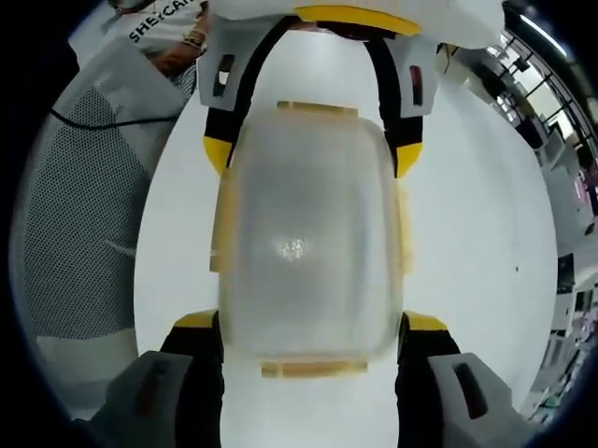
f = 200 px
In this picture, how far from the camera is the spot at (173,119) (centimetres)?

20.4 centimetres

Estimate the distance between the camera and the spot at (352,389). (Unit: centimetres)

15.0 centimetres

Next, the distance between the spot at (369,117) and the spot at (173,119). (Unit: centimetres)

27.2 centimetres

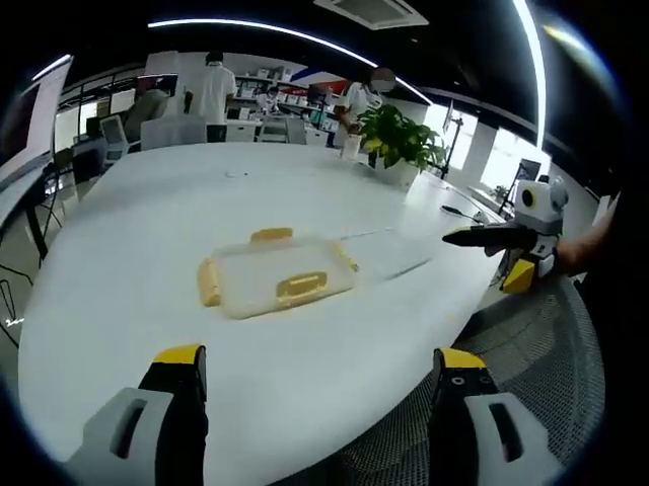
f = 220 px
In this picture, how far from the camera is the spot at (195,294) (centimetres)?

20.6 centimetres

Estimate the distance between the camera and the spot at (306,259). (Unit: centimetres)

30.1 centimetres

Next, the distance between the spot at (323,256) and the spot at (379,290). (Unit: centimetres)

9.4 centimetres

